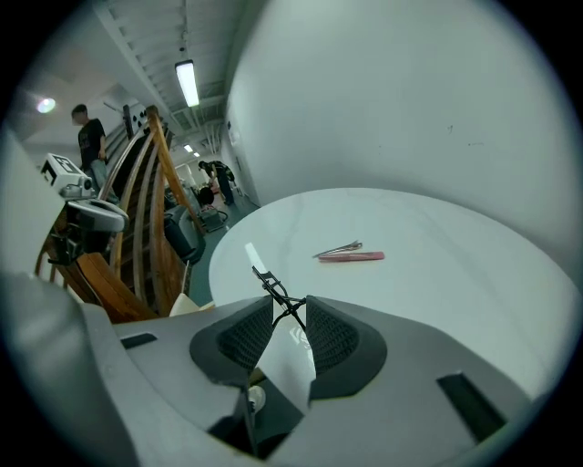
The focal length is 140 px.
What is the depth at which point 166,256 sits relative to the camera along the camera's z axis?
1.062 metres

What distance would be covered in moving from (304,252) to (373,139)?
20.26 inches

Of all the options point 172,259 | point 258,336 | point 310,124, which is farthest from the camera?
point 172,259

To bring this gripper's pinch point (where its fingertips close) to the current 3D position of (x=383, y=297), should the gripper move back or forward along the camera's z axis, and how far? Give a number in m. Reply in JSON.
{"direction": "forward", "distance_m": 0.046}

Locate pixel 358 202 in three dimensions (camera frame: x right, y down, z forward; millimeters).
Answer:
(207, -85, 393)

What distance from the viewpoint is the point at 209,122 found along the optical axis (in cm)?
267.2

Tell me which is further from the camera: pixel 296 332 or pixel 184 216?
pixel 184 216

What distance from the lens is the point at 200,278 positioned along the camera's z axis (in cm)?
134.4

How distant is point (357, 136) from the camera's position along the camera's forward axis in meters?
0.476

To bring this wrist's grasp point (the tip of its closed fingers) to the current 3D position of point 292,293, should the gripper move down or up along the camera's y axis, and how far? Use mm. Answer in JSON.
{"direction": "down", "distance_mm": 40}

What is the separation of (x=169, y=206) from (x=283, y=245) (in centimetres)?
266.8

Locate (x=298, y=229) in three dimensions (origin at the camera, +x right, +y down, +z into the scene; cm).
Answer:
(1.8, -0.3, 34.1)

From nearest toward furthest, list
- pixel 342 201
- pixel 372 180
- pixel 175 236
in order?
1. pixel 342 201
2. pixel 372 180
3. pixel 175 236

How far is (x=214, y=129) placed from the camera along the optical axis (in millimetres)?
3127

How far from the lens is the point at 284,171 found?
47.46 inches

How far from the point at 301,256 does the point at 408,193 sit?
1.423 feet

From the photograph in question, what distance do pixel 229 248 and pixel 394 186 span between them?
0.600m

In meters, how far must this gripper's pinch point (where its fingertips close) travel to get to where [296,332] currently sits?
0.082

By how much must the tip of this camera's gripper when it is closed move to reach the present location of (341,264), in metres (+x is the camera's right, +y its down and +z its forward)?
(0.091, 0.004, 0.113)

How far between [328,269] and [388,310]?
0.107 metres

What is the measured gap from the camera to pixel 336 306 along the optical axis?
9.0 centimetres

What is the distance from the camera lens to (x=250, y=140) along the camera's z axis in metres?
1.636

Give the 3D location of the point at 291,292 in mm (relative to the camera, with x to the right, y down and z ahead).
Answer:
(0, 93, 197)

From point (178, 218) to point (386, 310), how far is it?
1.983 metres

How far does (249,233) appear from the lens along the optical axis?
1.226ft

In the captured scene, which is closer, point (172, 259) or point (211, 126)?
point (172, 259)

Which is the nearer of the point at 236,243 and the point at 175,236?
the point at 236,243
